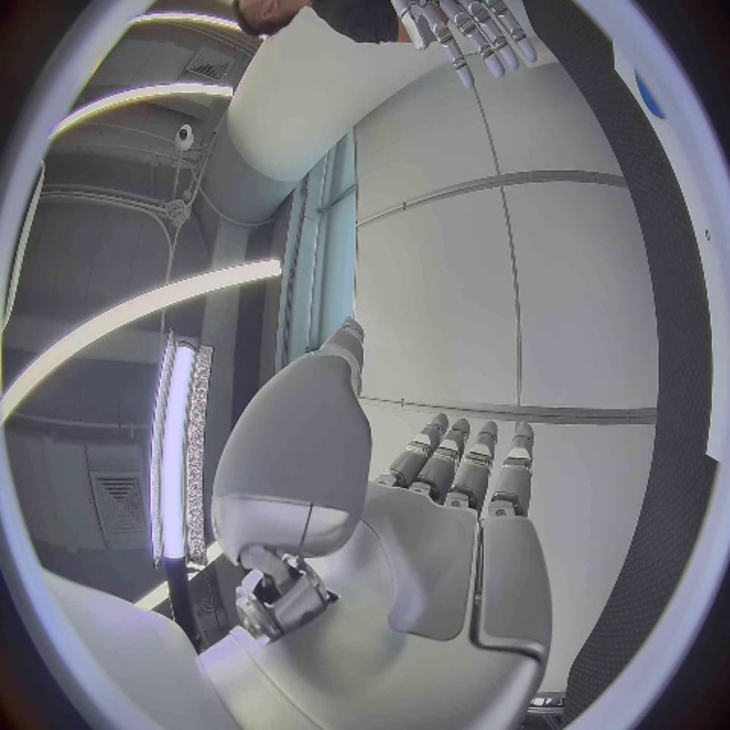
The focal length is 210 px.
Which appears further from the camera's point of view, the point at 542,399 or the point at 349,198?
the point at 349,198

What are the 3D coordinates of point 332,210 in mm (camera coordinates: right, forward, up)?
(-364, 1822, 1276)

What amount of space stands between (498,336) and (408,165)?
2.829 ft

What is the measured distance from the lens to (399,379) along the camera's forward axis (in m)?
1.003

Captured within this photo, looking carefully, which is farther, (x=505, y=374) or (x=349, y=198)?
(x=349, y=198)

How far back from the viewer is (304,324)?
1856mm

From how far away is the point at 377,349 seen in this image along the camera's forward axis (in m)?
1.080

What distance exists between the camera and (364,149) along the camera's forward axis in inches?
42.60

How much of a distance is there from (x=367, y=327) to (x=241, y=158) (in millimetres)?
1228

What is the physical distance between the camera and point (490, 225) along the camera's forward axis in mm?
697

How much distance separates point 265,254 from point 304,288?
1.492 feet

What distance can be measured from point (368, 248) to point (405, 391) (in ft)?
2.197

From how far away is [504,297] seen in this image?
0.692 metres

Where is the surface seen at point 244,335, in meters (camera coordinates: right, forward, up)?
(-1.110, 1.637, 0.245)

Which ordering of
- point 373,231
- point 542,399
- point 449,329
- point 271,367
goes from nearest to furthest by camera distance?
point 542,399
point 449,329
point 373,231
point 271,367

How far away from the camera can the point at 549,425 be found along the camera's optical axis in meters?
0.580

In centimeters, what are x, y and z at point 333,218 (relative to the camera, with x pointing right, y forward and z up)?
(-34.3, 181.3, 119.4)

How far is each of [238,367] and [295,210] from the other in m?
1.228

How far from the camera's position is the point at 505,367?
69.9 cm

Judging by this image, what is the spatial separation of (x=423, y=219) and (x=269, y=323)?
4.268 feet

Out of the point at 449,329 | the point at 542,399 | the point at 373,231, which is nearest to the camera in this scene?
the point at 542,399

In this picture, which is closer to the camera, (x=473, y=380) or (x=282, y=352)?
(x=473, y=380)

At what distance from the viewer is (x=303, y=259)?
5.808 ft
